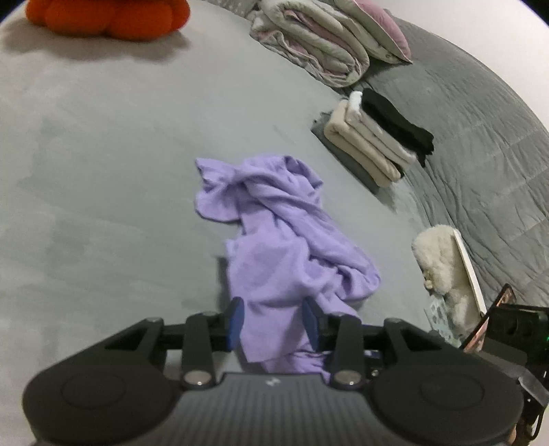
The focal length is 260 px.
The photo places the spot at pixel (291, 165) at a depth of 0.29 m.
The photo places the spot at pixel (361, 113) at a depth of 0.44 m.
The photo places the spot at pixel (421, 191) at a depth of 0.74 m.
